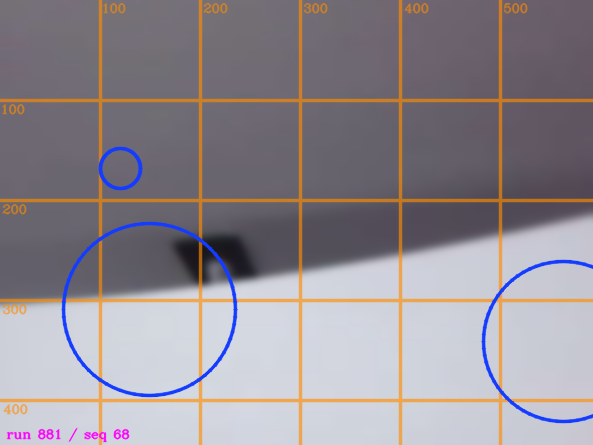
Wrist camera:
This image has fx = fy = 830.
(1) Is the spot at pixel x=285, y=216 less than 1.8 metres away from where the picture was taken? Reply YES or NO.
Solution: YES
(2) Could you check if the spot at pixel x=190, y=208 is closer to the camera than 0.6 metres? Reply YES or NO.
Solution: NO
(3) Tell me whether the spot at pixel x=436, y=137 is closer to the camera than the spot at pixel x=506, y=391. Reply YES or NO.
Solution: NO
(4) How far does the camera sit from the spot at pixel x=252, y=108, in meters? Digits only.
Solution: 0.845
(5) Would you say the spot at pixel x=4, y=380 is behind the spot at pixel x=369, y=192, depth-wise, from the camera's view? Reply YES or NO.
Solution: NO
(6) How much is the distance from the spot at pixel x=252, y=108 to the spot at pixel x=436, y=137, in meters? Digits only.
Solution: 0.186
